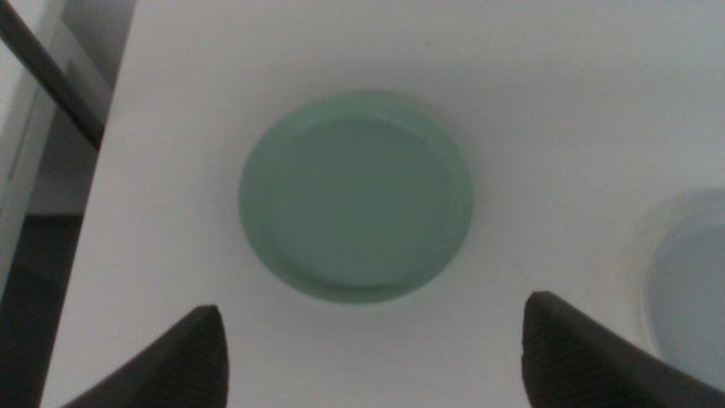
Q: What is the depth value of the green bowl at (354, 197)?
A: approximately 41.6 cm
Q: lateral offset of the green bowl at (354, 197) from the gripper fingers?
A: 1.0 cm to the left
